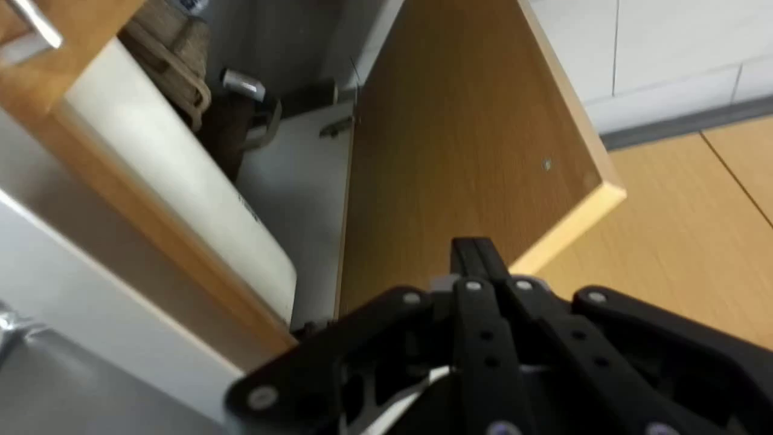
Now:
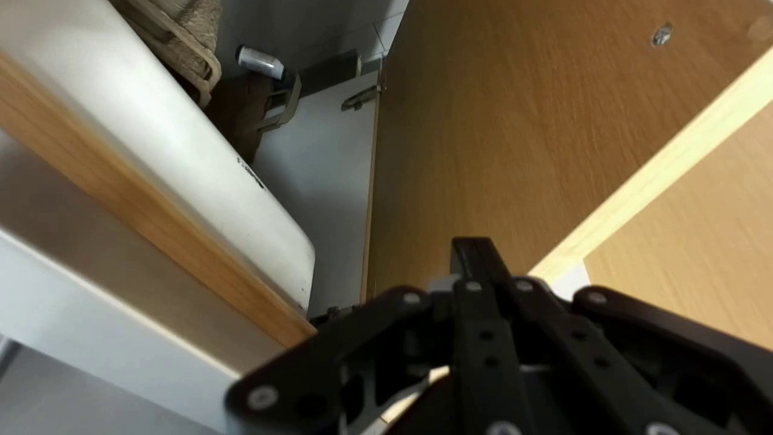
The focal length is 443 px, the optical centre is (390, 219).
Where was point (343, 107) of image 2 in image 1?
[320, 134]
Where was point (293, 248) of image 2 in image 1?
[279, 272]
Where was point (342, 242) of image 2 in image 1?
[318, 261]
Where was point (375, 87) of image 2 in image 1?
[351, 118]
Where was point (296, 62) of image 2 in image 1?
[277, 86]
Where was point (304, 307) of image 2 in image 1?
[287, 322]
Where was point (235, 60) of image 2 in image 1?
[219, 81]
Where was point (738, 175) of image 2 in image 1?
[658, 209]
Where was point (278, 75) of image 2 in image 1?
[259, 97]
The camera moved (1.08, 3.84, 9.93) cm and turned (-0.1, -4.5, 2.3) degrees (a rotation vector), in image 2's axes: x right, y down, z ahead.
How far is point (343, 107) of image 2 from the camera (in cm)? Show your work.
Match in image 1: (320, 134)
Lens distortion: small
With the camera's turn undone = (320, 134) rotated by (0.1, 4.5, -2.3) degrees = (352, 136)
Shift in y = 136 - 107 = 29 px
Pixels from centre = 136 - 219 = -83 px
Depth = (focal length * move down - pixels from centre * move ahead) / shift = (443 * 3.84 - (-83) * 9.93) / 29 = (1701.12 - (-824.19)) / 29 = 2525.31 / 29 = 87.1 cm
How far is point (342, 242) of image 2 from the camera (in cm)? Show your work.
Match in image 1: (318, 261)
Lens distortion: small
With the camera's turn undone = (318, 261) rotated by (0.1, 4.5, -2.3) degrees = (355, 262)
Shift in y = 262 - 242 = 20 px
Pixels from centre = 262 - 219 = 43 px
Depth = (focal length * move down - pixels from centre * move ahead) / shift = (443 * 3.84 - 43 * 9.93) / 20 = (1701.12 - 426.99) / 20 = 1274.13 / 20 = 63.7 cm
